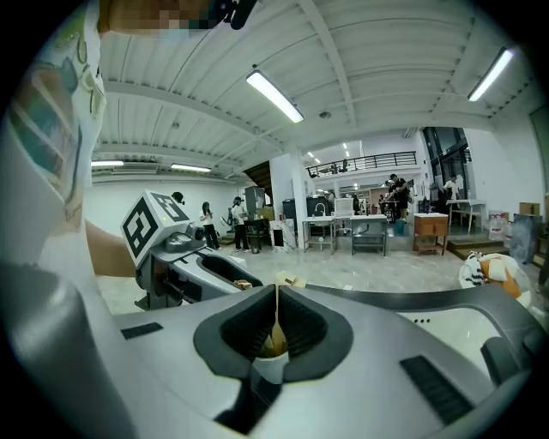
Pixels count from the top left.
Estimate the real-world distance between the spot at [218, 145] and the spot at [266, 179]. [meters] Roughly is fine. 2.1
Estimate the camera's range to the spot at [177, 119]. [meters] Roughly is fine. 1.7
Pick the nearer of the spot at [190, 153] and the spot at [266, 179]. spot at [190, 153]
Please compute the straight-line distance between the spot at [275, 233] and the spot at [202, 221]. [meters] Roughly is fine. 2.4
Between the spot at [290, 236] and the spot at [190, 153], what's the distance? [meters] Roughly is fine. 3.6
